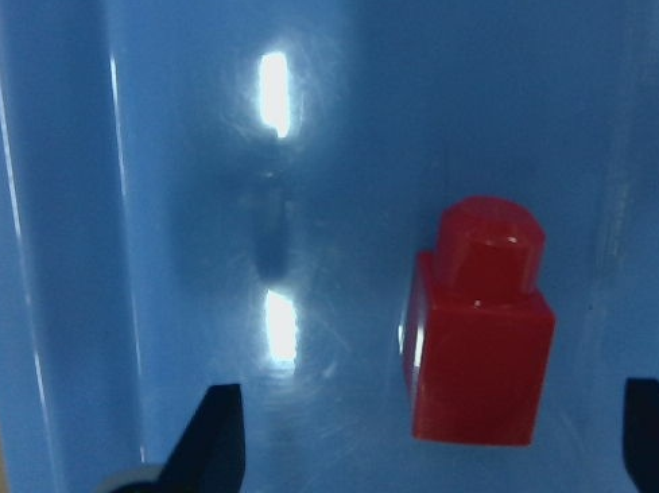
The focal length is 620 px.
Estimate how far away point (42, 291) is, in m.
0.148
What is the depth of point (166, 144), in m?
0.161
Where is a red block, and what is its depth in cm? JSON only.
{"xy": [480, 318], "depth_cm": 15.2}
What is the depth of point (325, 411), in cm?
18.9
